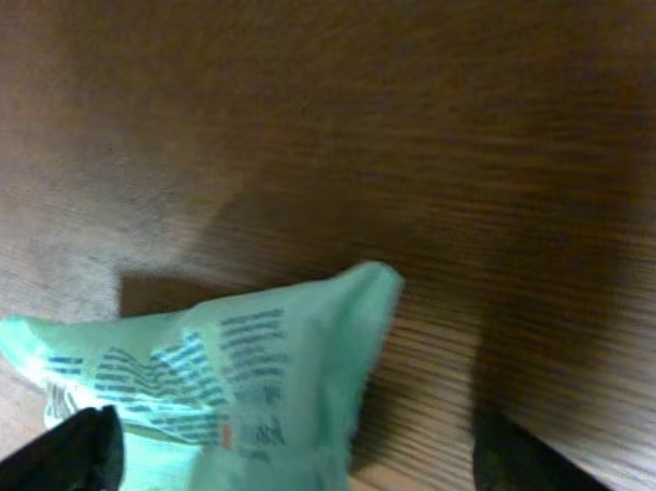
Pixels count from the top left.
From the hand's current position, the pale green packet at <231, 377> is to the left.
The camera depth at the pale green packet at <231, 377> is 4 in.
